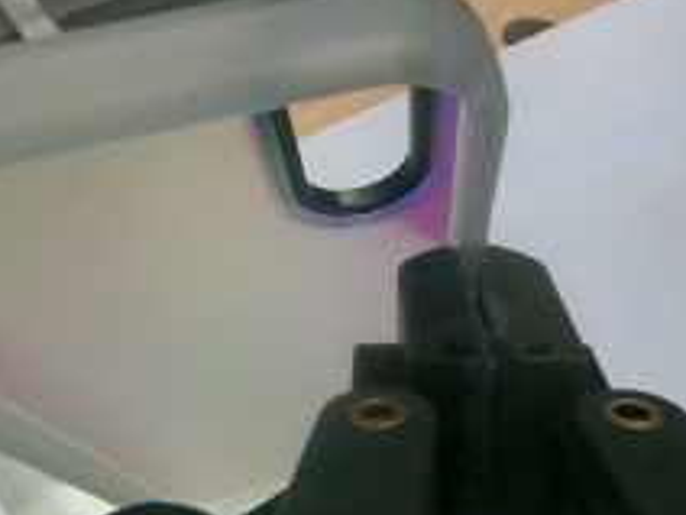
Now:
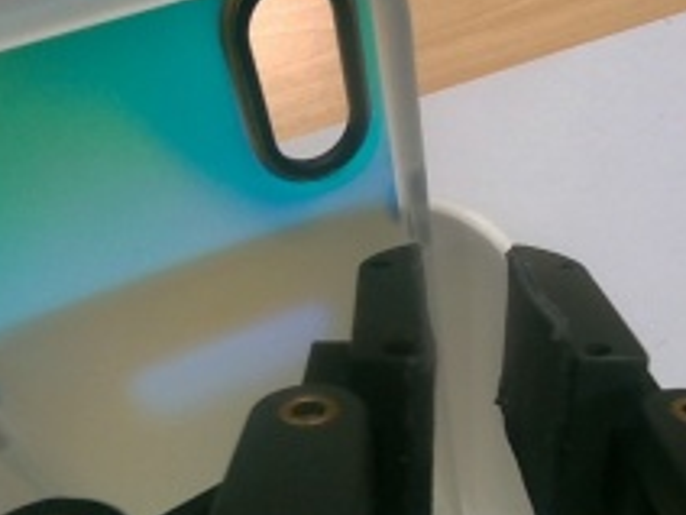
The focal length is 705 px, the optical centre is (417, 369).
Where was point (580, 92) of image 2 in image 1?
[329, 160]
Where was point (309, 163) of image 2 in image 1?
moved
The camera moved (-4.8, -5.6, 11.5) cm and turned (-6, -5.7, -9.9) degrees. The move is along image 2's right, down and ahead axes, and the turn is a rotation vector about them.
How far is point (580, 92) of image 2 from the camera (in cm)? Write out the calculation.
In image 1: (329, 160)
Lens distortion: small
Without the rotation = (329, 160) rotated by (6, 5.7, 9.9) degrees = (442, 72)
Parallax in x = 442 - 580 = -138 px
Pixels from centre = 442 - 417 = 25 px
Depth = (focal length × move right - pixels from centre × move ahead) / parallax = (705 × (-4.8) - 25 × 11.5) / (-138) = (-3384 - 287.5) / (-138) = -3671.5 / (-138) = 26.6 cm
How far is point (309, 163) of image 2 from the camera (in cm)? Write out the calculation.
In image 1: it moved, so can't triangulate
Depth by eye ≈ 10.4 cm
